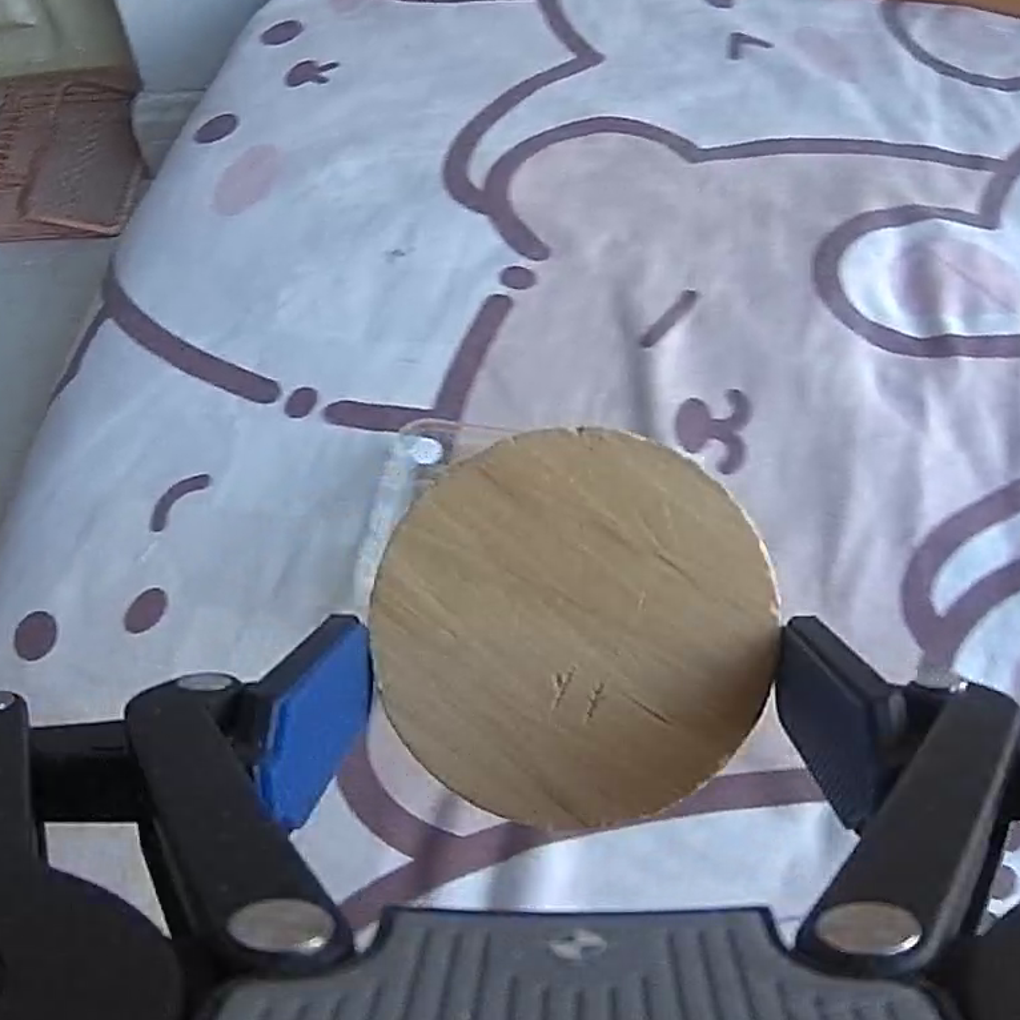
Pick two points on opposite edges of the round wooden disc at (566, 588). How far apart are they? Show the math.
Physical span ≈ 6.4 cm
Endpoints: (560, 429), (576, 834)
Apparent span = √((576 - 560)² + (834 - 429)²) = 405 px
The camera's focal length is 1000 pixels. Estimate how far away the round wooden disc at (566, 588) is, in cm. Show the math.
Distance = focal length · physical span / apparent span = 1000 · 6.4 / 405 = 15.8 cm
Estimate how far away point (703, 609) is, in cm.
14.9
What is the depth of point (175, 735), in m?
0.088
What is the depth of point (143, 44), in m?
0.601
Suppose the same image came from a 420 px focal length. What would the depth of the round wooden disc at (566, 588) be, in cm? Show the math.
Distance = focal length · physical span / apparent span = 420 · 6.4 / 405 = 6.6 cm
